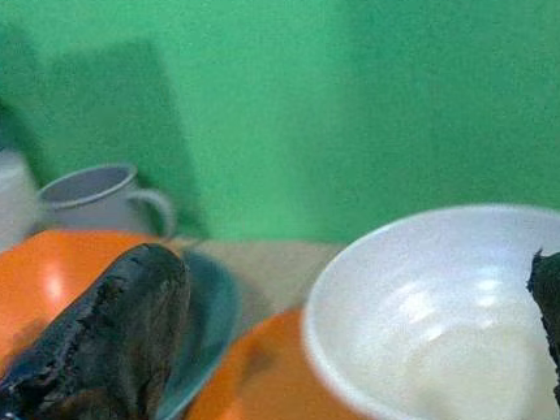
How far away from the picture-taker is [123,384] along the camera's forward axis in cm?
7.4

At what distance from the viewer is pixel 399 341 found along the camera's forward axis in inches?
10.63

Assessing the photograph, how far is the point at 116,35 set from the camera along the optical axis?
0.437 m

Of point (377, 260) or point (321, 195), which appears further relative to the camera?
point (321, 195)

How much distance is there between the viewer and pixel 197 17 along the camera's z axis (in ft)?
1.302

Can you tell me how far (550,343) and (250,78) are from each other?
338 mm

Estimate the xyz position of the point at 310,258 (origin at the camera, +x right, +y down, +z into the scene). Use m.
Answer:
(0.025, 0.039, 0.425)

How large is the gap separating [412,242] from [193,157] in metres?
0.232

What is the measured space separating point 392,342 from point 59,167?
1.287 feet

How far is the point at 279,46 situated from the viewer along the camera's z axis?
1.240 feet

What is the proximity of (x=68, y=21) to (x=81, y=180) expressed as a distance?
13.4 cm

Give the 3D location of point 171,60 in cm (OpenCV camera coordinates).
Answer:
(-8.4, -11.6, 42.4)

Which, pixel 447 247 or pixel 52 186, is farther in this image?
pixel 52 186

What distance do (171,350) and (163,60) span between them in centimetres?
37.2

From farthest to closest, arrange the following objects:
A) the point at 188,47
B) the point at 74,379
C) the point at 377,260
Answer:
the point at 188,47, the point at 377,260, the point at 74,379

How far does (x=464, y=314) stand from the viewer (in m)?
0.276

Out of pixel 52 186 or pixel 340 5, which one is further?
pixel 52 186

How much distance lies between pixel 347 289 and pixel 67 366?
21.6 centimetres

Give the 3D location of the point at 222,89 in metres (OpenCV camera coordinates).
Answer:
(-0.044, -0.093, 0.415)

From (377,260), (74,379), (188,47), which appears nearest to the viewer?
(74,379)

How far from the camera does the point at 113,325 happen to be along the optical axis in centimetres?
7.5

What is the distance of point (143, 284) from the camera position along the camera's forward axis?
0.083 m

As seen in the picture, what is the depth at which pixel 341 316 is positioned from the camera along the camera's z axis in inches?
10.43
